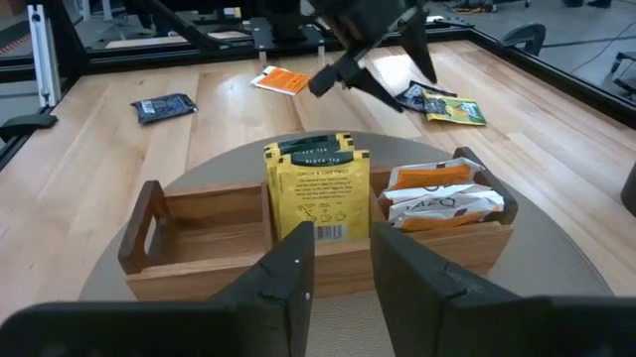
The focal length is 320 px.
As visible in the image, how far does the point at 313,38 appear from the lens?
587mm

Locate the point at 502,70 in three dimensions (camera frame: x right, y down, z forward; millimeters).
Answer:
(309, -181, 527)

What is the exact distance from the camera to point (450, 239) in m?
0.203

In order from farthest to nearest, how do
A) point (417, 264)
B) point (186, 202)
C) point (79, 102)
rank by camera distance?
point (79, 102), point (186, 202), point (417, 264)

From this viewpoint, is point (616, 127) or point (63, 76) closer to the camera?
point (616, 127)

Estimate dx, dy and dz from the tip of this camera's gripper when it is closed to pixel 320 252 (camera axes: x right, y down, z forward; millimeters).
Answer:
(-7, 26, 88)

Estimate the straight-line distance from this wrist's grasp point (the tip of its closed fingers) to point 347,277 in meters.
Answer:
0.115

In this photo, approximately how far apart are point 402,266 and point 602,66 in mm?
3549

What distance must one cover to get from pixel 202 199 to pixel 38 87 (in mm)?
408

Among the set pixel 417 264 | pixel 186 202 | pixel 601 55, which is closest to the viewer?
pixel 417 264

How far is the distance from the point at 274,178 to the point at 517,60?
0.525 m

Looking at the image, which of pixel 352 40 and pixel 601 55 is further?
pixel 601 55

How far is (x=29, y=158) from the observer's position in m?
0.362

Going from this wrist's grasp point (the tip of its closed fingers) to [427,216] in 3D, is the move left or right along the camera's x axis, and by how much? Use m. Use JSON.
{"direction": "right", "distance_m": 0.055}

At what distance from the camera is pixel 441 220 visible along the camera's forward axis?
191mm

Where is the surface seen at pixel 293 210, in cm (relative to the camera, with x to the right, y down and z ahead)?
(-1.5, 2.2, 23.0)

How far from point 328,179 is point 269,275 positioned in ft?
0.533

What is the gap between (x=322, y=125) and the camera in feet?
1.326

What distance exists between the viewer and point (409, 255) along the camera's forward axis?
0.258ft

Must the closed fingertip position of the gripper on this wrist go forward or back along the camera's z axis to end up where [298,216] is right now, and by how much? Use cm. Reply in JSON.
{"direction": "forward", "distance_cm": 12.2}

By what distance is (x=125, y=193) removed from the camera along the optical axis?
12.39 inches

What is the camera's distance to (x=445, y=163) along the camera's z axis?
0.701 ft

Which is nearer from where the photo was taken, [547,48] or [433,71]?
[433,71]

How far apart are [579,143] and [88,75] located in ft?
2.366

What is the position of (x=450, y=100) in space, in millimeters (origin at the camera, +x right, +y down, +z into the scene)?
(183, -108, 433)

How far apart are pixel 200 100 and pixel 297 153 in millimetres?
291

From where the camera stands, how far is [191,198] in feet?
0.802
